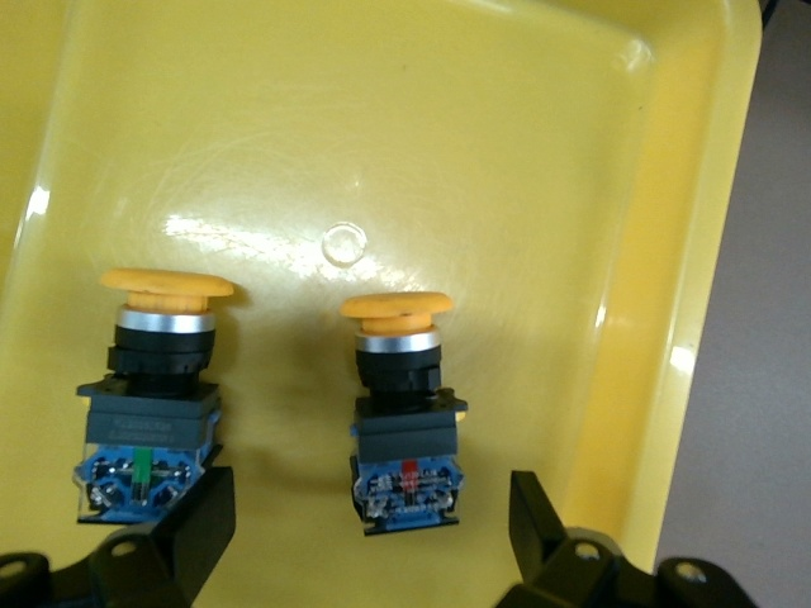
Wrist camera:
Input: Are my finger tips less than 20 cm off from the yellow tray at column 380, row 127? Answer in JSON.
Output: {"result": true}
